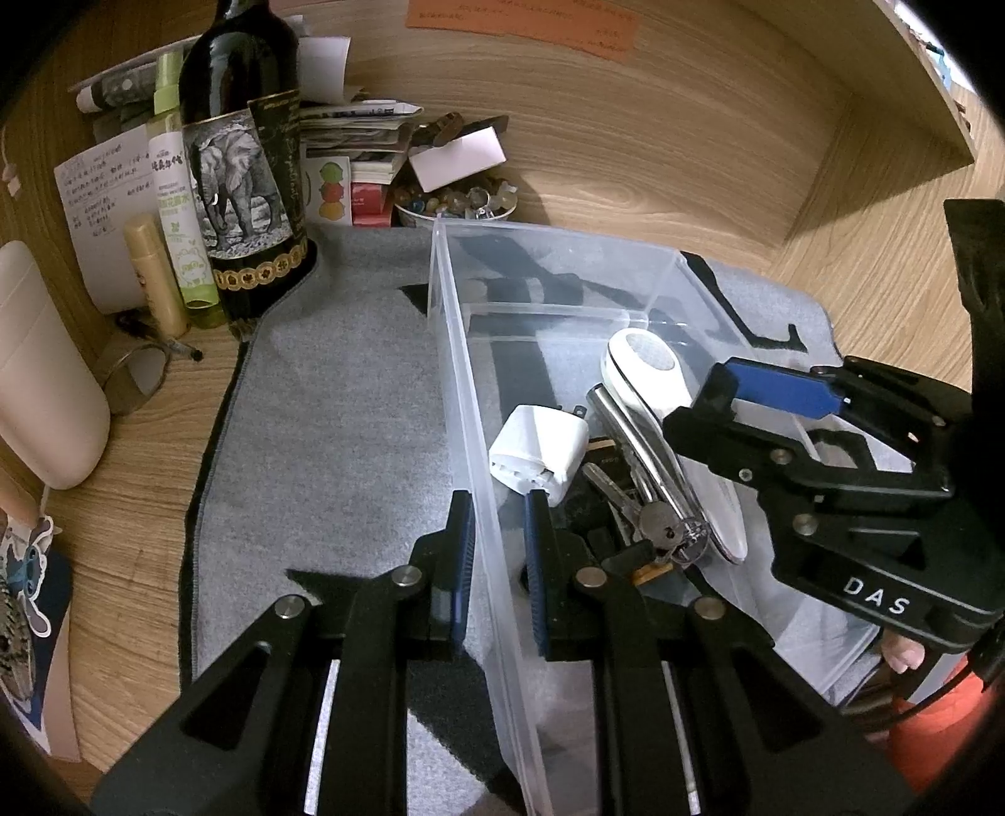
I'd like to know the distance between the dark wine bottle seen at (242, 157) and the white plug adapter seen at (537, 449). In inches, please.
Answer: 8.1 inches or so.
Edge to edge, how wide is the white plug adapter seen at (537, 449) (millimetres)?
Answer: 37 millimetres wide.
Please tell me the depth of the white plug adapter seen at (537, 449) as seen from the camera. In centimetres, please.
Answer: About 15.9 centimetres from the camera.
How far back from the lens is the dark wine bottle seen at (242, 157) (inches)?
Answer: The dark wine bottle seen at (242, 157) sits about 5.1 inches away.
